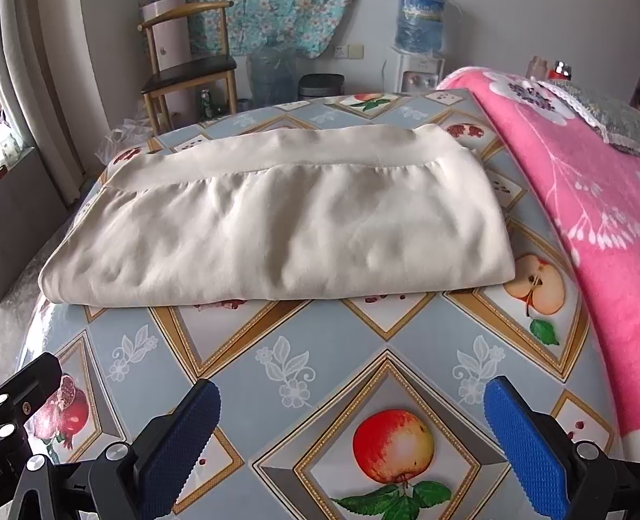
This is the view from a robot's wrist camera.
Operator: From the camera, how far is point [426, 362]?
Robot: 22.9 cm
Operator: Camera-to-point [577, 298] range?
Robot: 24.0 cm
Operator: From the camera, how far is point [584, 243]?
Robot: 29.5 cm
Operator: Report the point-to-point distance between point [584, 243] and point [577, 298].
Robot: 10.4 cm
